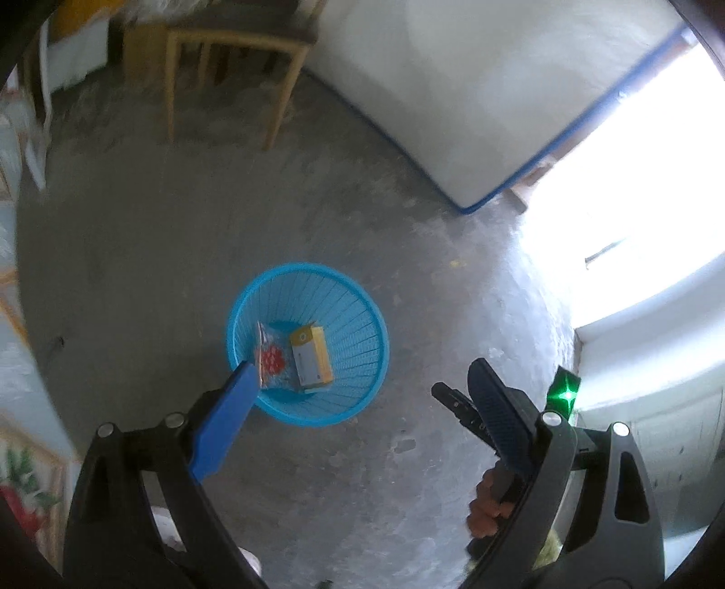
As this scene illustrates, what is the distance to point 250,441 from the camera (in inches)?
18.41

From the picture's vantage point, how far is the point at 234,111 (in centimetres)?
79.2

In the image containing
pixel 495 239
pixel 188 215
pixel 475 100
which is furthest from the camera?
pixel 495 239

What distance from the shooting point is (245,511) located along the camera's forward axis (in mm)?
392

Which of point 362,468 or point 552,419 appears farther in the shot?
point 362,468

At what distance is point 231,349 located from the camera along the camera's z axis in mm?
347

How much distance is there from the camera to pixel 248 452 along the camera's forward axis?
45.6 centimetres

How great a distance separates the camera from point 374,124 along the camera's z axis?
3.580ft

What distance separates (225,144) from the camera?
0.721 metres

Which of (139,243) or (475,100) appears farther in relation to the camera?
(475,100)

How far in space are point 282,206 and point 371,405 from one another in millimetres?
565

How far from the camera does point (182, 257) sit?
21.61 inches

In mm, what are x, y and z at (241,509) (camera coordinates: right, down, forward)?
(-249, 450, 390)

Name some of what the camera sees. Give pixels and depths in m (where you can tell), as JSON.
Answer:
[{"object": "wrapper", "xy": [271, 362], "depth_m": 0.523}, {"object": "table", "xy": [18, 407]}]

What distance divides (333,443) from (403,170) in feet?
3.211

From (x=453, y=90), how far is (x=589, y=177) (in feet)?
5.053

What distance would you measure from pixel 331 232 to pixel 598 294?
5.765 feet

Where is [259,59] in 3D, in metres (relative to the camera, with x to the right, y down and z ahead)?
(-0.547, -1.195, 1.004)
